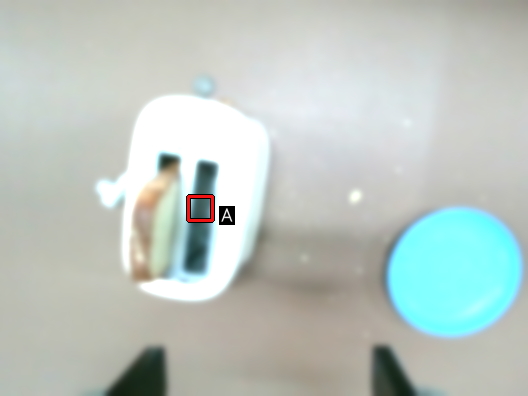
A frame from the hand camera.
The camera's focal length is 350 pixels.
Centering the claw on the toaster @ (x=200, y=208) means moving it 10.3 cm left and 5.4 cm up.
